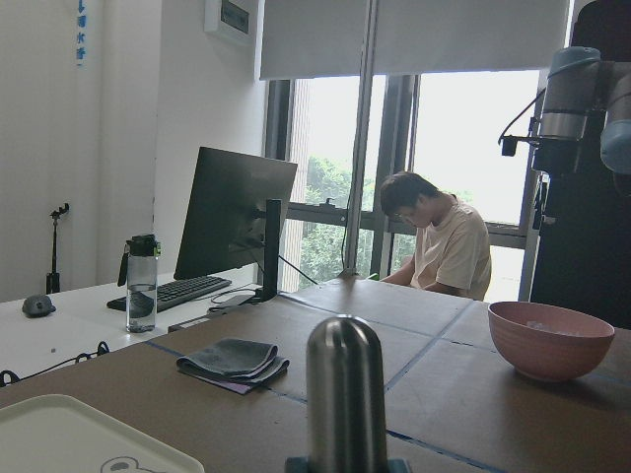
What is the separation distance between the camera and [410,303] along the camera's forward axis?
46.75 inches

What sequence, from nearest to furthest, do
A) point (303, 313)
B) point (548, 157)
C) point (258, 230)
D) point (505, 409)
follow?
point (505, 409) < point (548, 157) < point (303, 313) < point (258, 230)

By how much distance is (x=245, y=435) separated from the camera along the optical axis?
0.528 metres

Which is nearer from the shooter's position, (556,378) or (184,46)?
(556,378)

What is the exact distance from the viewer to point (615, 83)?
29.91 inches

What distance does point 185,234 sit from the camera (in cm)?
105.2

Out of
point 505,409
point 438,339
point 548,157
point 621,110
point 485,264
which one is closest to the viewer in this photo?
point 505,409

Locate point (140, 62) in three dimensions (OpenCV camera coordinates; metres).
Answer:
(-0.866, -0.873, 2.260)

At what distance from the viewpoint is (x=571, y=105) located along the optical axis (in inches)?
31.24

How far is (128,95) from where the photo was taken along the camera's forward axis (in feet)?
7.587

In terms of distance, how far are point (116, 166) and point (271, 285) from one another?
5.046 feet

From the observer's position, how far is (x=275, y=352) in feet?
2.398

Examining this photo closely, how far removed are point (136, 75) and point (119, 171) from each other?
496mm

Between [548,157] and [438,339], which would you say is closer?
[548,157]

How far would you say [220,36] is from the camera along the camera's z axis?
101.13 inches

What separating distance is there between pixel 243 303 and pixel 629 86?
999 millimetres

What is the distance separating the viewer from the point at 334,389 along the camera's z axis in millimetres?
128

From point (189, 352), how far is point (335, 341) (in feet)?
2.229

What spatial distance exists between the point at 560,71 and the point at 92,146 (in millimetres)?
2299

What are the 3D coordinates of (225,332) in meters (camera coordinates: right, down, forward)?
(-0.170, 0.175, 0.861)

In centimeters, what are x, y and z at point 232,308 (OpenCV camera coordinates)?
(-20.6, 17.2, 112.9)

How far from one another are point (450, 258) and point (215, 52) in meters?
1.713

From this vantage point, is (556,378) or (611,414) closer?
(611,414)
